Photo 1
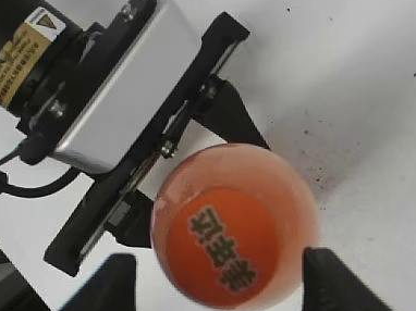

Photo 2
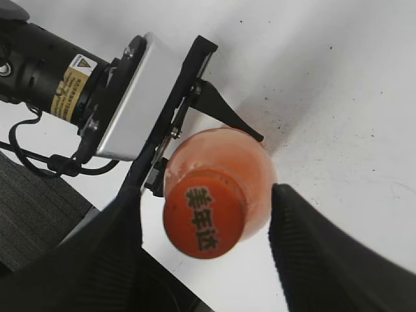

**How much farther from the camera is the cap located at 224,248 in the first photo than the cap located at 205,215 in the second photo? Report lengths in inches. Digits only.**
0.9

